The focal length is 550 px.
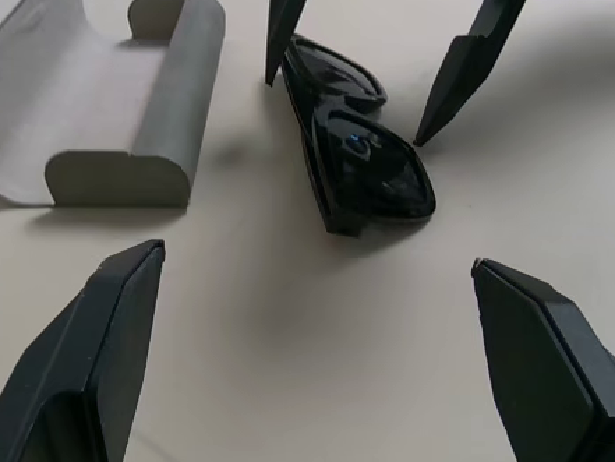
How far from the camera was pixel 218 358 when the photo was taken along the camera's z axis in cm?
18.3

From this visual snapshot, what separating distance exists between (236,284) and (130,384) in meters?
0.10

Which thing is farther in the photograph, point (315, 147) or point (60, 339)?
point (315, 147)

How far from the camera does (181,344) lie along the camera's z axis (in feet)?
0.61

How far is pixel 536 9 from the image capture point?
373 mm

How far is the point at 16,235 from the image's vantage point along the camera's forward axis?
21.5 cm

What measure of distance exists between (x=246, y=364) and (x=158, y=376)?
0.096 ft

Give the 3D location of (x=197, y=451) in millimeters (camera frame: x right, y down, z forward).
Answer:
(-33, 66, 161)

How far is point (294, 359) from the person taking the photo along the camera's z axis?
0.18 m

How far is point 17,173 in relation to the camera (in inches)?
9.24

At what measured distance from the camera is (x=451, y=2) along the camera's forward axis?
378 millimetres

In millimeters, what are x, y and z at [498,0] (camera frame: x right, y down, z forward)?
(82, -99, 241)

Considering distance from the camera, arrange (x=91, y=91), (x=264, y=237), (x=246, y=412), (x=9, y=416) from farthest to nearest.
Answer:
(x=91, y=91)
(x=264, y=237)
(x=246, y=412)
(x=9, y=416)

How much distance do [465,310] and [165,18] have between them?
239mm

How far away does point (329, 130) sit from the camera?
0.23 meters

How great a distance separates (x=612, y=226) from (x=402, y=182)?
8.8cm

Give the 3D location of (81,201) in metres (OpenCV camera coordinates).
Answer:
(-0.094, -0.012, 0.222)

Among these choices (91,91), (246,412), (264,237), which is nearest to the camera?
(246,412)

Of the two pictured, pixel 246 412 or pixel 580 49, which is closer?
pixel 246 412

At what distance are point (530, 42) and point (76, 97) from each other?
0.874 ft

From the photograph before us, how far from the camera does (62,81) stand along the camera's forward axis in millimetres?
281

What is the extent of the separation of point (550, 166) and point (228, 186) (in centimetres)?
14.6
